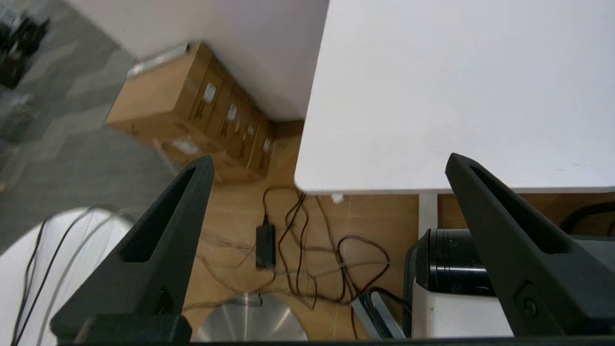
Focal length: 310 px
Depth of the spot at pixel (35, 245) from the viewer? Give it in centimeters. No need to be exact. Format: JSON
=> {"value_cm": 74}
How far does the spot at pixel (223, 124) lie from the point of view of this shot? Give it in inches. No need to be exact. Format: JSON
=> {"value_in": 49}
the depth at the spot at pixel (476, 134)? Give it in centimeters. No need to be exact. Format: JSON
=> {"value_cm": 41}
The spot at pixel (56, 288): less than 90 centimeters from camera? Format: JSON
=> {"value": true}
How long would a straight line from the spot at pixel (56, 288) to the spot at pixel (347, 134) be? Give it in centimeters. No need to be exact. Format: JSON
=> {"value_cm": 70}
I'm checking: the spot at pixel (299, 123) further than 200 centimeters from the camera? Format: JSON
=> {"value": false}
